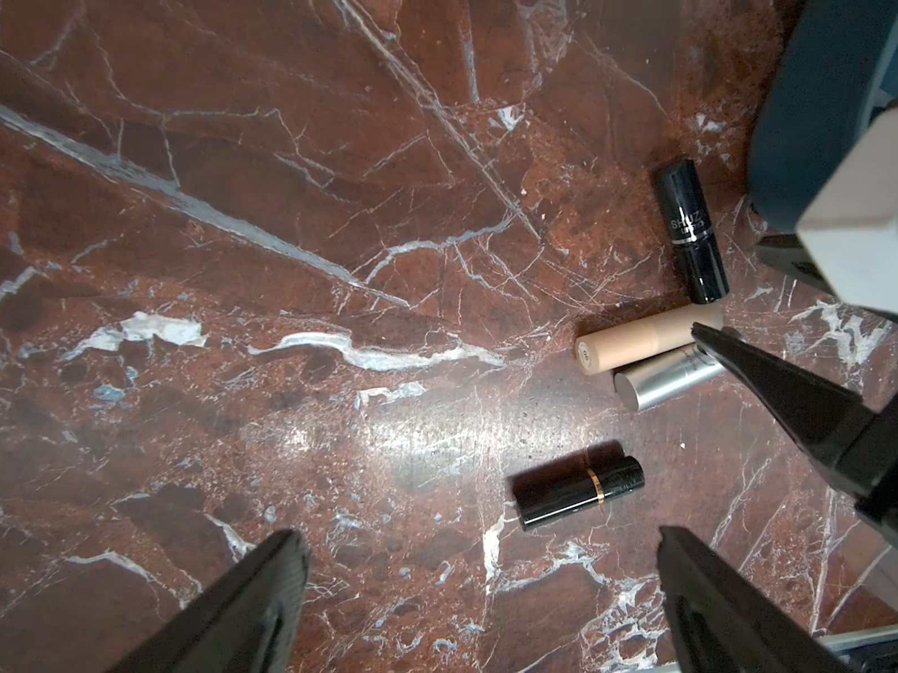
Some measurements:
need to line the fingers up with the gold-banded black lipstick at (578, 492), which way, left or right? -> Right.
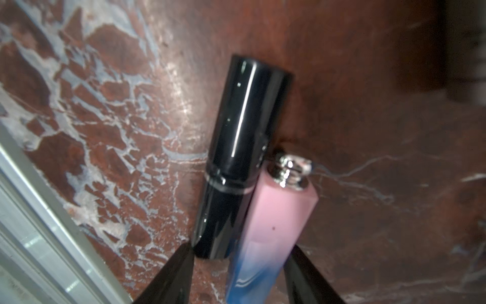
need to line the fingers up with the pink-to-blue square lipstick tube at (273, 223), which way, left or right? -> Right.
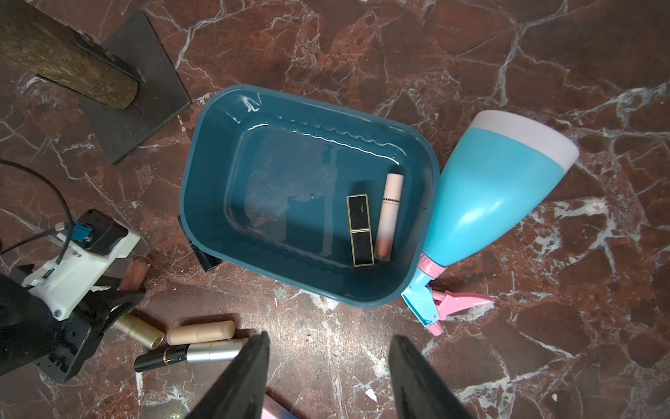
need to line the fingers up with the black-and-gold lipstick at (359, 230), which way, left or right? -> Right.
